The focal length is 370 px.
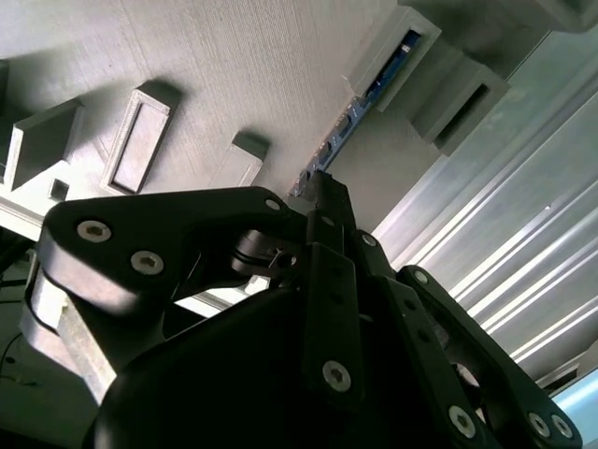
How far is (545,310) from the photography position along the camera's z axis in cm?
24.1

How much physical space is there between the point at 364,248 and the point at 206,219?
5.5cm

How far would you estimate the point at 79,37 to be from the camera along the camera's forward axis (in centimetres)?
15.8

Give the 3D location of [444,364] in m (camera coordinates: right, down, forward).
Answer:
(0.032, 0.031, 0.081)

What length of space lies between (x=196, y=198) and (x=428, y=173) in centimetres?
13.3

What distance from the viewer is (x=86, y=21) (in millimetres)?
155

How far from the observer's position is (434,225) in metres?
0.210

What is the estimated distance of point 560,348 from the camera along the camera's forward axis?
0.258 metres

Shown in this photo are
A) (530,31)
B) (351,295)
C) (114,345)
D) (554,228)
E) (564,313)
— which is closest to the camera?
(114,345)

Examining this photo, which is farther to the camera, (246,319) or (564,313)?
(564,313)

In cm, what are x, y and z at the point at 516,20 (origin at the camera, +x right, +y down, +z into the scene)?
(8.8, -8.1, 14.8)

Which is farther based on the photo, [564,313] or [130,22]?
[564,313]

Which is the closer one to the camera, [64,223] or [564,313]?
[64,223]

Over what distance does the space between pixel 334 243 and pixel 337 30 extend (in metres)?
0.096

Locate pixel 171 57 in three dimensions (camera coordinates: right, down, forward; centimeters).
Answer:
(-5.5, -7.2, 16.1)

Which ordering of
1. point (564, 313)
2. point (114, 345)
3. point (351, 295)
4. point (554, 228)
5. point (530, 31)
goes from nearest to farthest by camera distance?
point (114, 345)
point (351, 295)
point (530, 31)
point (554, 228)
point (564, 313)

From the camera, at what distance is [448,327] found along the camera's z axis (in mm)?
110

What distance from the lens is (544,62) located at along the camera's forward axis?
16.2cm

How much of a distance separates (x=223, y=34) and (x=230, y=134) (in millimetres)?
44

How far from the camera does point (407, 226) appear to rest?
21.0 centimetres

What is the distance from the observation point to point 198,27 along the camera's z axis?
0.155m

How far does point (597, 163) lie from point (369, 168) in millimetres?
117
